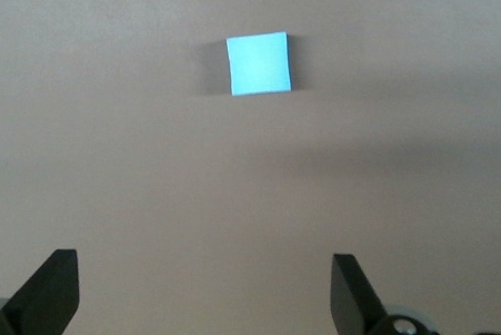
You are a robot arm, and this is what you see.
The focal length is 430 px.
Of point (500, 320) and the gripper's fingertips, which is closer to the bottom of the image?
Point (500, 320) is nearer the bottom of the image than the gripper's fingertips.

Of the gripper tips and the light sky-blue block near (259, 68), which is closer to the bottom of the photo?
The gripper tips are nearer the bottom of the photo than the light sky-blue block near (259, 68).

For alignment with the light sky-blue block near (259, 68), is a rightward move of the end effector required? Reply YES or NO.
YES.

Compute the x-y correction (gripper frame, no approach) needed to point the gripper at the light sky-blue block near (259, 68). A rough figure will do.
Shift 4 cm right and 9 cm up.

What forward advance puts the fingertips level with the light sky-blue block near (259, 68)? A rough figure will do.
Close to 29 cm.

